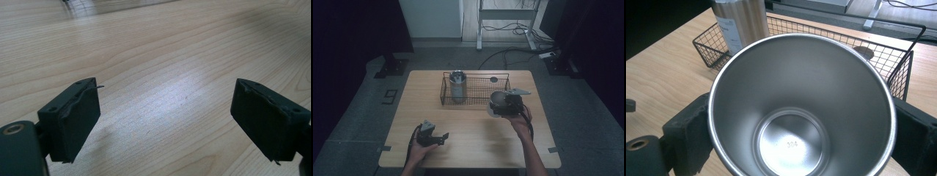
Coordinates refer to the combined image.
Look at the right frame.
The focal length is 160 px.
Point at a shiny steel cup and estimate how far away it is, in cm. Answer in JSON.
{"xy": [798, 110], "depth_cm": 11.7}
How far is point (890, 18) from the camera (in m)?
1.548
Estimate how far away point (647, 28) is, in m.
0.704
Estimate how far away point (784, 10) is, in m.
1.845
